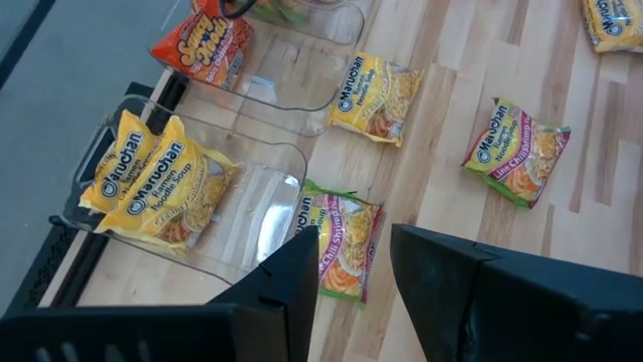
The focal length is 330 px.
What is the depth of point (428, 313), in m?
0.077
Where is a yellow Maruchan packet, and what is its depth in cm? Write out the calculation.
Location: (162, 215)
Edges: (139, 176), (208, 222)
Apparent size = sqrt((208 - 139)**2 + (222 - 176)**2) = 83 px
Real size ~ 10.7 cm
Depth = focal length * real size / apparent size = 330 * 10.7 / 83 = 42.5 cm
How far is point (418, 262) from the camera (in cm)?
8.3
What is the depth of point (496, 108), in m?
0.471
